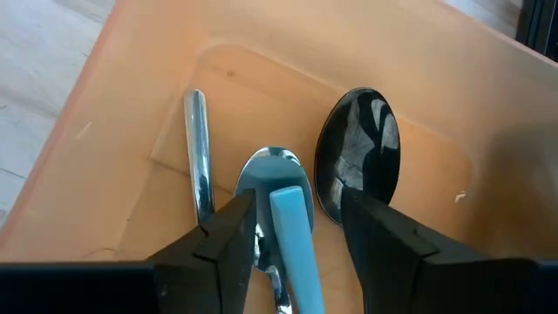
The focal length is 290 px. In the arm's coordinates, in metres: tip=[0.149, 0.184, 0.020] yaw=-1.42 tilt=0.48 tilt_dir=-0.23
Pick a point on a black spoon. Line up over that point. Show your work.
Black spoon: pixel (359, 161)
Spot straight below the gripper: (295, 202)
Gap right in the picture ≈ 0.032 m
Gap up in the picture ≈ 0.018 m
Picture right, in the arm's axes = (cos(yaw), sin(yaw)) = (cos(-1.42), sin(-1.42)) = (0.150, -0.989)
Picture up, in the arm's axes = (-sin(yaw), cos(yaw)) = (0.989, 0.150)
Move = gap right · picture right + gap up · picture up = 0.032 · (0.150, -0.989) + 0.018 · (0.989, 0.150) = (0.023, -0.029) m
New position = tip + move = (0.149, 0.184) + (0.023, -0.029) = (0.172, 0.155) m
Length of the move = √(0.023² + (-0.029)²) = 0.037 m
Lined up to begin with (within 0.02 m)? 0.037 ≥ 0.02, so no
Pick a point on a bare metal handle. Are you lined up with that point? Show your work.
Bare metal handle: pixel (199, 149)
Spot straight below the gripper: (295, 202)
Gap right in the picture ≈ -0.042 m
Gap up in the picture ≈ 0.024 m
Picture right, in the arm's axes = (cos(yaw), sin(yaw)) = (cos(-1.42), sin(-1.42)) = (0.150, -0.989)
Picture up, in the arm's axes = (-sin(yaw), cos(yaw)) = (0.989, 0.150)
Move = gap right · picture right + gap up · picture up = -0.042 · (0.150, -0.989) + 0.024 · (0.989, 0.150) = (0.017, 0.045) m
New position = tip + move = (0.149, 0.184) + (0.017, 0.045) = (0.166, 0.229) m
Length of the move = √(0.017² + 0.045²) = 0.048 m
Lined up (within 0.02 m)? 0.048 ≥ 0.02, so no
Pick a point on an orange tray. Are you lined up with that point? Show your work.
Orange tray: pixel (132, 113)
Spot straight below the gripper: (295, 202)
Gap right in the picture ≈ -0.073 m
Gap up in the picture ≈ 0.040 m
Picture right, in the arm's axes = (cos(yaw), sin(yaw)) = (cos(-1.42), sin(-1.42)) = (0.150, -0.989)
Picture up, in the arm's axes = (-sin(yaw), cos(yaw)) = (0.989, 0.150)
Move = gap right · picture right + gap up · picture up = -0.073 · (0.150, -0.989) + 0.040 · (0.989, 0.150) = (0.029, 0.078) m
New position = tip + move = (0.149, 0.184) + (0.029, 0.078) = (0.178, 0.262) m
Length of the move = √(0.029² + 0.078²) = 0.083 m
Lined up (within 0.02 m)? 0.083 ≥ 0.02, so no
